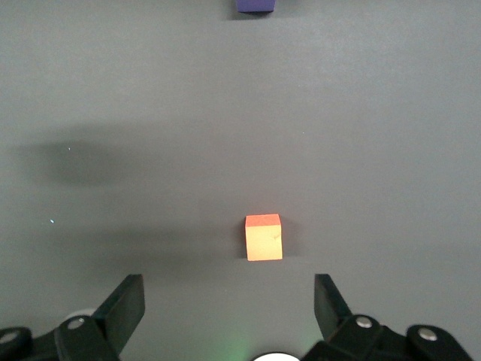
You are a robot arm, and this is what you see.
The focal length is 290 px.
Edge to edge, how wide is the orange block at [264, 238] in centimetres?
6.3 centimeters.
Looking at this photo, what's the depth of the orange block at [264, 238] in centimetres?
49.5 centimeters.
